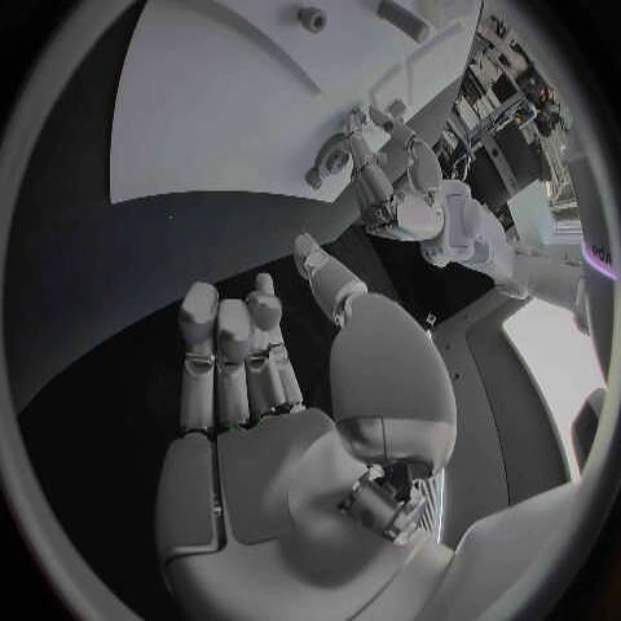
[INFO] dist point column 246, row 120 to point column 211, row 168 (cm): 5
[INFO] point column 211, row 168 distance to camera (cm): 12
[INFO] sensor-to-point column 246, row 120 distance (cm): 11
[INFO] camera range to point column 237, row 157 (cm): 13
